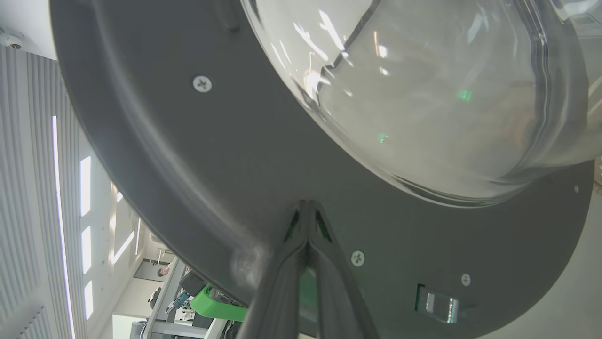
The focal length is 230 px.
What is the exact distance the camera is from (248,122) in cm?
13.3

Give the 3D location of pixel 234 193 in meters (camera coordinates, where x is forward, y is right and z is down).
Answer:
(0.124, -0.035, 0.013)

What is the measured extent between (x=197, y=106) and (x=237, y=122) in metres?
0.023

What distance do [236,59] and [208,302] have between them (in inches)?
11.20

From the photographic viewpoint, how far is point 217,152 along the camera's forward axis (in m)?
0.127

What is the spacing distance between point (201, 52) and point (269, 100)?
45 millimetres

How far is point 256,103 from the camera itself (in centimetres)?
13.3

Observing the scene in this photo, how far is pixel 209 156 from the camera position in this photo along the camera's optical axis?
0.126 m

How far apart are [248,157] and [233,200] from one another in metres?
0.025

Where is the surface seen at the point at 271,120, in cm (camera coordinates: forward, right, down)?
(13.4, -1.6, -2.8)

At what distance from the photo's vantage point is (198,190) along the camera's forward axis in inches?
4.75

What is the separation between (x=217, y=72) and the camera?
0.129 m

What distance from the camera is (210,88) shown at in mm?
129

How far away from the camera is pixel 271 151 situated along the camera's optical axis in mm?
132
